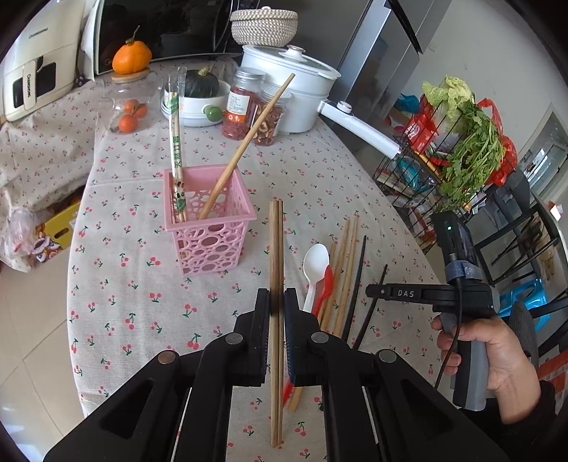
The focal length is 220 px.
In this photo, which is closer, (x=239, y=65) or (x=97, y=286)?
(x=97, y=286)

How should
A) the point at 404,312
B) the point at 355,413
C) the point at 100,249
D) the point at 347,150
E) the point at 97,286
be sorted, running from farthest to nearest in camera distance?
the point at 347,150, the point at 404,312, the point at 100,249, the point at 97,286, the point at 355,413

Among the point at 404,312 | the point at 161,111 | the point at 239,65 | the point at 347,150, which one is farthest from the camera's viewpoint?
the point at 239,65

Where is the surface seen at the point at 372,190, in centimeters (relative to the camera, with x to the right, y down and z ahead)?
(20.5, -9.6, 47.3)

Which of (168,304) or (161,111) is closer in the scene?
(168,304)

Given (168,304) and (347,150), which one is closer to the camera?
(168,304)

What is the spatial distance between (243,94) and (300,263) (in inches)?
12.40

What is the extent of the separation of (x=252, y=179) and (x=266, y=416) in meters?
0.345

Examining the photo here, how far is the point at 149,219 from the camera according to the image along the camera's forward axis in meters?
0.259

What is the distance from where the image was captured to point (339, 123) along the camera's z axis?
458 millimetres

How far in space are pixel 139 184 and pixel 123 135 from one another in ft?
0.558

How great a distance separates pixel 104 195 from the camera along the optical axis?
0.817 feet

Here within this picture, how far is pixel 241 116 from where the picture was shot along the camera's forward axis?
379 mm

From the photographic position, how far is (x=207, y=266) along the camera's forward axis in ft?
0.765

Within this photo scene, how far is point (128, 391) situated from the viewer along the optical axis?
1.58 inches

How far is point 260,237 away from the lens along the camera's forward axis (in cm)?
30.1

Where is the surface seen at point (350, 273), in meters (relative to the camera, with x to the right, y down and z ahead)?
(0.097, 0.062, 0.306)

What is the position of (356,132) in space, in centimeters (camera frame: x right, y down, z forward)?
(16.8, -22.6, 45.0)

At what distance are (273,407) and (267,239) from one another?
0.734ft

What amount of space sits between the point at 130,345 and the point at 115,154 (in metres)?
0.330

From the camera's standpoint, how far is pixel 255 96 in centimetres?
35.2

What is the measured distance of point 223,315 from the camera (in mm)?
222

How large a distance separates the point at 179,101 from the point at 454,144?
566 mm
